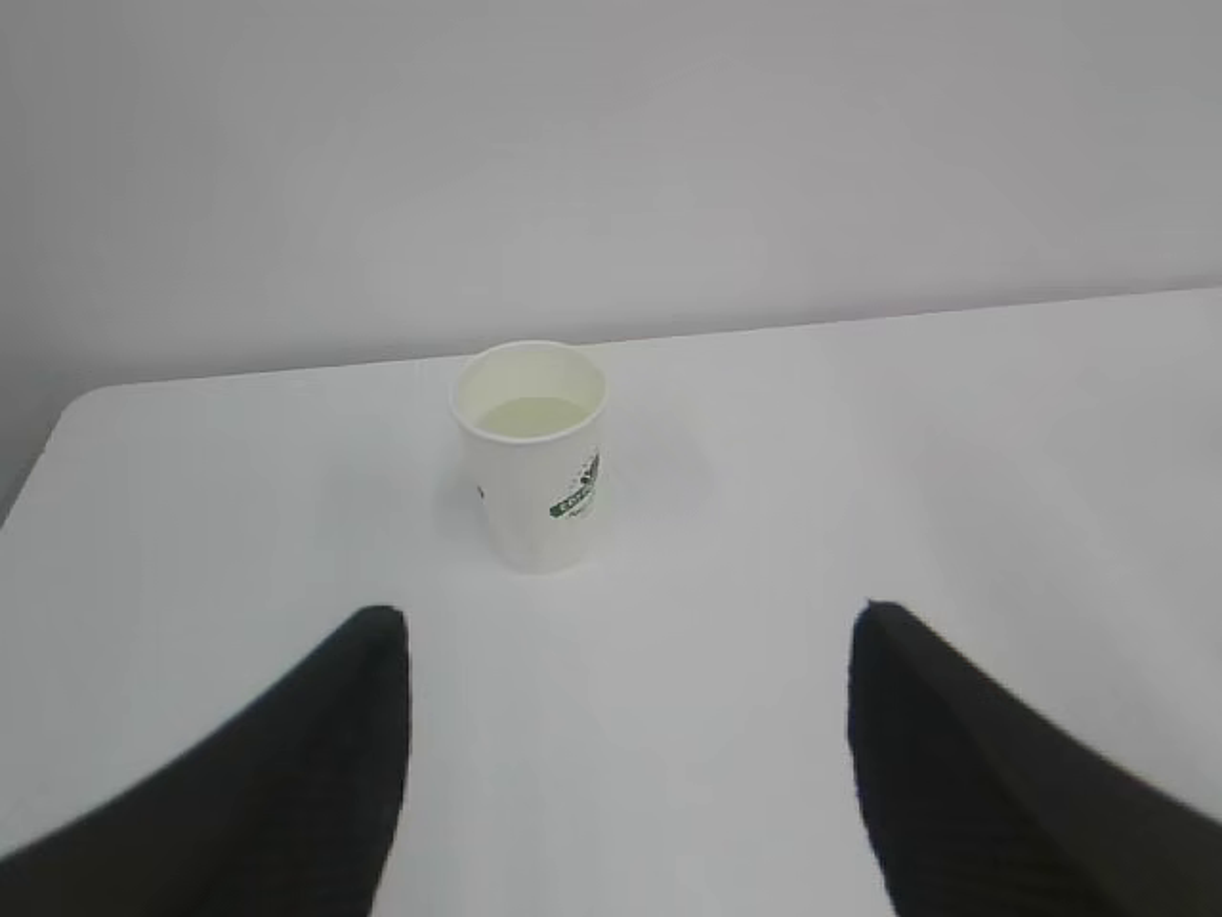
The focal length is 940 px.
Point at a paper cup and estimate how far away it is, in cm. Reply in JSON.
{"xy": [527, 400], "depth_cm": 52.9}
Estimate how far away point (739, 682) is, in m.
0.475
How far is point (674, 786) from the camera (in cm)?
43.2
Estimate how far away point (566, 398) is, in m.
0.525
